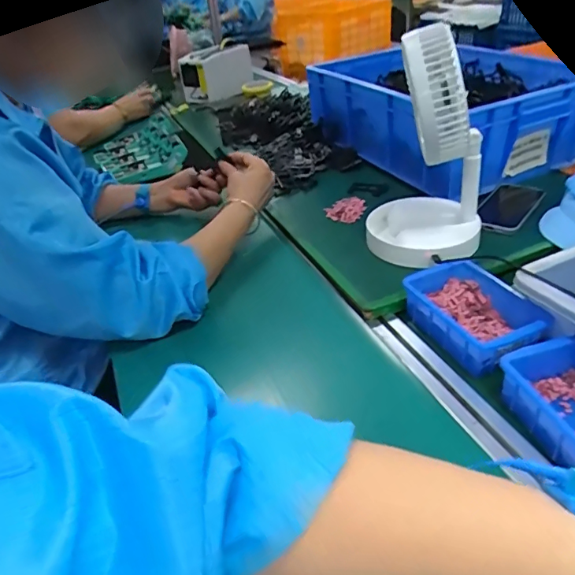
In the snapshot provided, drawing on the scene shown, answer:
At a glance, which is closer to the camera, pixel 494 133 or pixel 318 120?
pixel 494 133

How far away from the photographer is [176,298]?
1.961 feet

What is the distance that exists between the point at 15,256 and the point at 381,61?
0.807 metres

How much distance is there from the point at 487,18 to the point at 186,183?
1.271 meters

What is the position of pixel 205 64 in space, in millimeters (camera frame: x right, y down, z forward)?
(-203, -555, 1218)

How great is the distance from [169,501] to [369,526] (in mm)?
87

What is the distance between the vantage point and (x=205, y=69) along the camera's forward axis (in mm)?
1220

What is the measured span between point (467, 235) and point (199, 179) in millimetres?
410

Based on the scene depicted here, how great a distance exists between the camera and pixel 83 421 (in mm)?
200

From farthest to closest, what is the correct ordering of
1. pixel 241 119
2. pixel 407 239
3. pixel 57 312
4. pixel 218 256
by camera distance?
pixel 241 119 → pixel 218 256 → pixel 407 239 → pixel 57 312

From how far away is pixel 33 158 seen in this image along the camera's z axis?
1.750ft

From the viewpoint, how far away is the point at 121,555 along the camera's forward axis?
196 millimetres

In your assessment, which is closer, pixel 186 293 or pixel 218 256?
pixel 186 293

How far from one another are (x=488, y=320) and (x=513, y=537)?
15.41 inches

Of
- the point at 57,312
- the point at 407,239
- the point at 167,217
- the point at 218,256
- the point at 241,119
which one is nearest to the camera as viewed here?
the point at 57,312

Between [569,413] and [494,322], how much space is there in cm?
13.1

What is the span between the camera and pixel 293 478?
0.744 ft

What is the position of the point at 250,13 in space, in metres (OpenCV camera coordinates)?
(-0.146, -1.089, 1.945)

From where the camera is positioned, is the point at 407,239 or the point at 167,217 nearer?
the point at 407,239

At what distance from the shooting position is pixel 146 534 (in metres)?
0.198

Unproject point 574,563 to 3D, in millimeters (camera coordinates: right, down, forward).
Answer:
(117, 112, 199)

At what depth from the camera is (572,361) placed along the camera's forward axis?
1.587 ft

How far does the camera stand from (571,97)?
0.721 metres
